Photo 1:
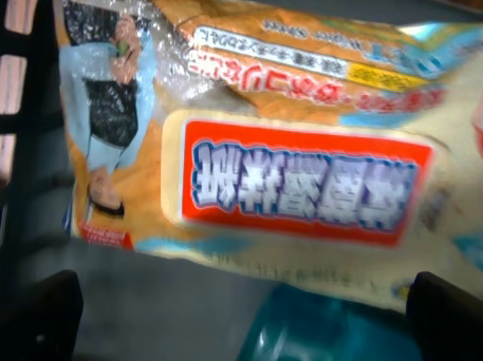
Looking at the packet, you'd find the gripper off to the left in this shot.
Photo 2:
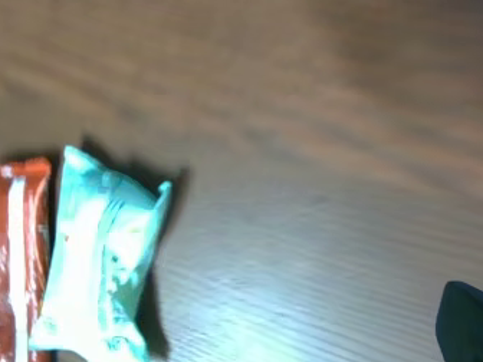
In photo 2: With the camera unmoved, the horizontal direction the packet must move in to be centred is right.
